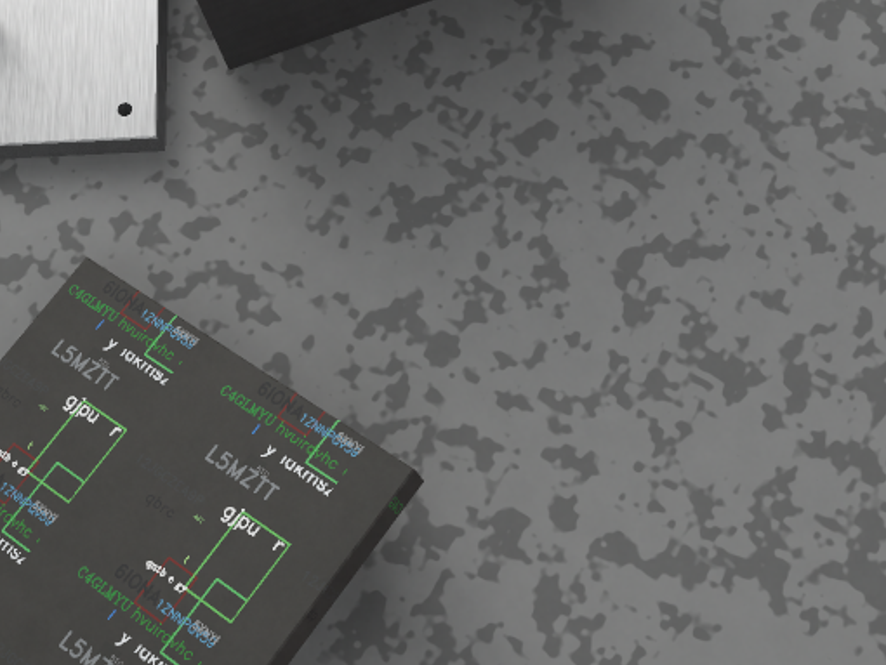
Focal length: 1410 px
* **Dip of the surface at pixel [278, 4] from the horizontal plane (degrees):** 90
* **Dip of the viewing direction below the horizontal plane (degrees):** 71
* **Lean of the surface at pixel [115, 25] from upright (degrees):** 90
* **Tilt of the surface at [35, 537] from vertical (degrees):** 78
